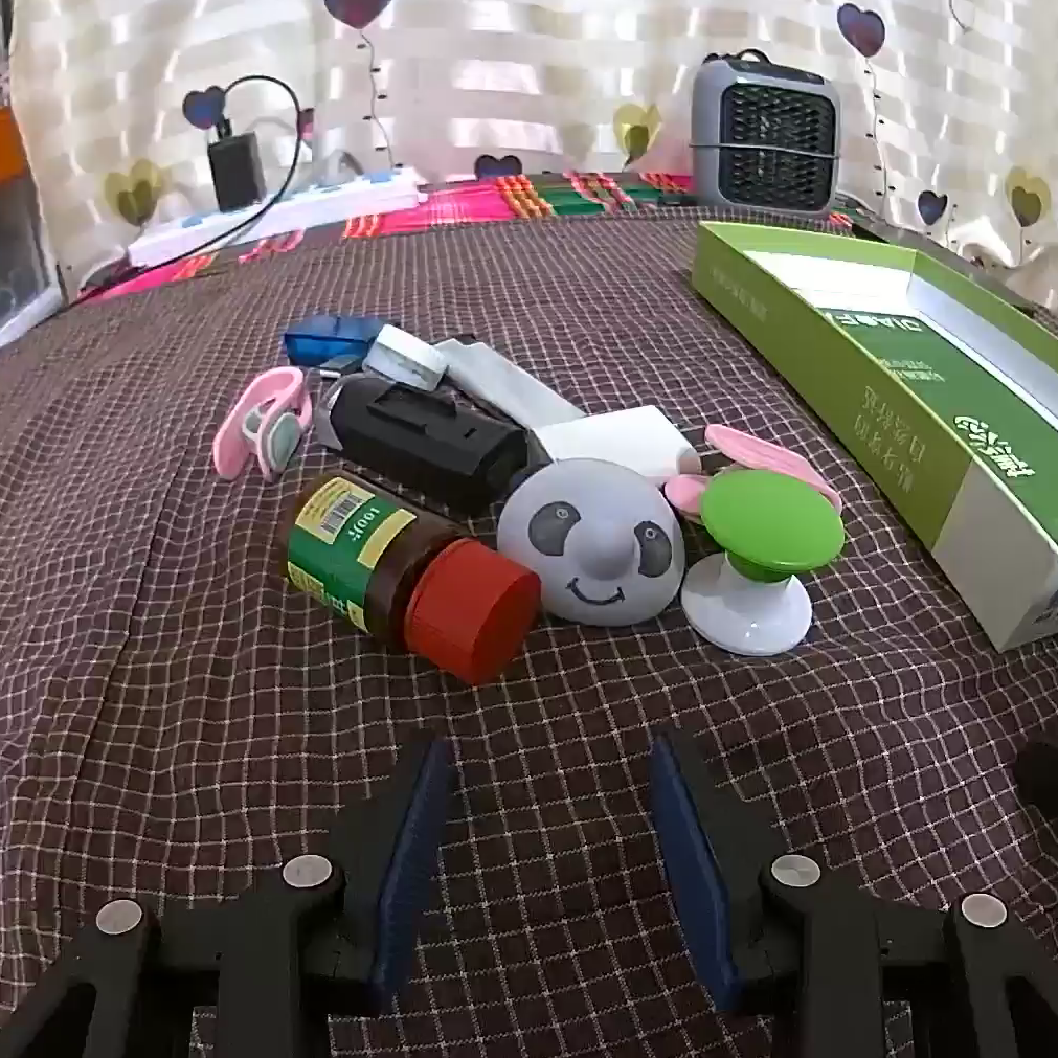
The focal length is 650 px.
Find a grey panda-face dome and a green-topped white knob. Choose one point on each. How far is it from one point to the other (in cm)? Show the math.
Grey panda-face dome: at (594, 541), depth ≈ 14.2 cm
Green-topped white knob: at (760, 553), depth ≈ 12.7 cm
Difference across the image ≈ 3.3 cm
Depth difference = 14.2 - 12.7 = 1.5 cm
Total distance = √(difference across the image² + depth difference²) = √(3.3² + 1.5²) = 3.6 cm
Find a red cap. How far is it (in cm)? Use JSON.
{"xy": [472, 611], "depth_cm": 12.3}
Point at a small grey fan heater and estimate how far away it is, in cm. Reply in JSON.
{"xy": [768, 132], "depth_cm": 36.3}
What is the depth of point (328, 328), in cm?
24.0
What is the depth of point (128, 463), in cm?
20.7
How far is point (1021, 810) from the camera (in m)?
0.110
